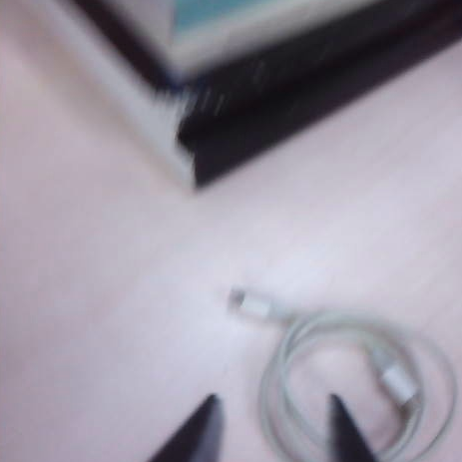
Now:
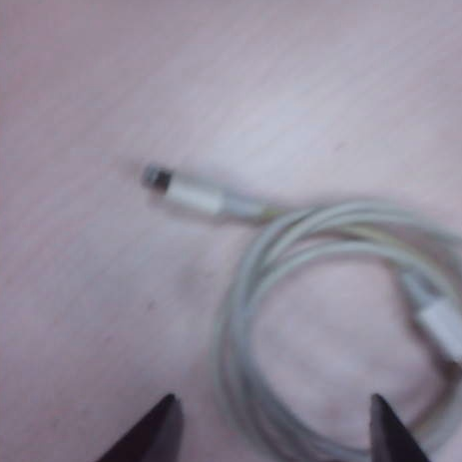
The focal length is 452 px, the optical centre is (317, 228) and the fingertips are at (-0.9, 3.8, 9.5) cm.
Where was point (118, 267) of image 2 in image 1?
[209, 350]
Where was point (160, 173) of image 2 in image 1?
[238, 293]
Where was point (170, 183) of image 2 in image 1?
[244, 298]
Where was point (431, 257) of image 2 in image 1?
[389, 342]
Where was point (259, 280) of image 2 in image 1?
[291, 351]
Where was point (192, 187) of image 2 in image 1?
[255, 299]
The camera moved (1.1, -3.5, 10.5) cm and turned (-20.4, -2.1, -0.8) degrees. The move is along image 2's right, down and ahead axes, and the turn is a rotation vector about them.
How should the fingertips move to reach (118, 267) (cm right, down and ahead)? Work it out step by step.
Match in image 1: (209, 350)
Lens distortion: small
Without the rotation = (209, 350) rotated by (20.4, 2.1, 0.8) degrees = (229, 184)
Disparity in x = 229 - 118 = 111 px
Pixels from centre = 229 - 317 = -88 px
Depth = (focal length * move right - pixels from centre * move ahead) / disparity = (452 * 1.1 - (-88) * 10.5) / 111 = (497.2 - (-924)) / 111 = 1421.2 / 111 = 12.8 cm
Right of the camera = (x - centre x) * depth / focal length = (118 - 317) * 12.8 / 452 = -5.6 cm
Down from the camera = (y - centre y) * depth / focal length = (267 - 228) * 12.8 / 452 = 1.1 cm
From the fingertips = (right, down, depth) - fingertips = (-5.6, 1.1, 12.8) - (-0.9, 3.8, 9.5) = (-4.7, -2.7, 3.3) cm
Would closing now pinch that exact spot? no
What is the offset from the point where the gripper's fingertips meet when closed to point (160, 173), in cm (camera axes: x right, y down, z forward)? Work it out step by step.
Match in image 1: (238, 293)
Lens distortion: small
Without the rotation = (238, 293) rotated by (20.4, 2.1, 0.8) degrees = (254, 129)
Disparity in x = 254 - 160 = 94 px
Pixels from centre = 254 - 317 = -63 px
Depth = (focal length * move right - pixels from centre * move ahead) / disparity = (452 * 1.1 - (-63) * 10.5) / 94 = (497.2 - (-661.5)) / 94 = 1158.7 / 94 = 12.3 cm
Right of the camera = (x - centre x) * depth / focal length = (160 - 317) * 12.3 / 452 = -4.3 cm
Down from the camera = (y - centre y) * depth / focal length = (173 - 228) * 12.3 / 452 = -1.5 cm
From the fingertips = (right, down, depth) - fingertips = (-4.3, -1.5, 12.3) - (-0.9, 3.8, 9.5) = (-3.4, -5.3, 2.8) cm
Would closing now pinch that exact spot? no
